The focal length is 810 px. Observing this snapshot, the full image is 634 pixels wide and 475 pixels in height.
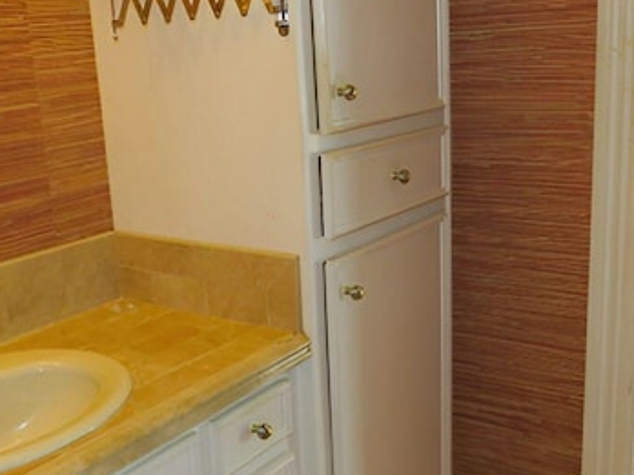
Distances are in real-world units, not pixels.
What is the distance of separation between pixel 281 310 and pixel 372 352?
255 mm

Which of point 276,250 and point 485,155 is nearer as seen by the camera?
point 276,250

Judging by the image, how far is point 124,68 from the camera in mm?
1755

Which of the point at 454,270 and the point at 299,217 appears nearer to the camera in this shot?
the point at 299,217

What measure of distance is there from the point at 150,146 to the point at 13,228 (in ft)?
1.08

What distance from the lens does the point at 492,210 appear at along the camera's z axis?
1950 mm

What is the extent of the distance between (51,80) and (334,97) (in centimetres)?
62

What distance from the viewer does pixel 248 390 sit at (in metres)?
1.48

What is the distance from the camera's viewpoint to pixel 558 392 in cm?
196

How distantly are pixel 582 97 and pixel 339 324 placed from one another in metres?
0.74

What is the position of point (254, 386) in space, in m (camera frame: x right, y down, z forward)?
(-0.12, 0.27, 1.49)

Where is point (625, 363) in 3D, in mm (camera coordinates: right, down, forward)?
(711, 289, 1854)

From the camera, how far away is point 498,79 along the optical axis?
73.8 inches

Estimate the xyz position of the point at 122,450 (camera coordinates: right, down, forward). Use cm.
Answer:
(-29, 32, 123)

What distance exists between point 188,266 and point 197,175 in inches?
8.0

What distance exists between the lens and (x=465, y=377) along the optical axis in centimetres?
209

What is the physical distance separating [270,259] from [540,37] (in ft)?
2.59

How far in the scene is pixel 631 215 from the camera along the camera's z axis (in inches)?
69.7

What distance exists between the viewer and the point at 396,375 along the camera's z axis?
1856 millimetres

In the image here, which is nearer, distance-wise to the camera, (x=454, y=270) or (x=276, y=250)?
(x=276, y=250)

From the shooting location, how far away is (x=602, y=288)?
1.84m
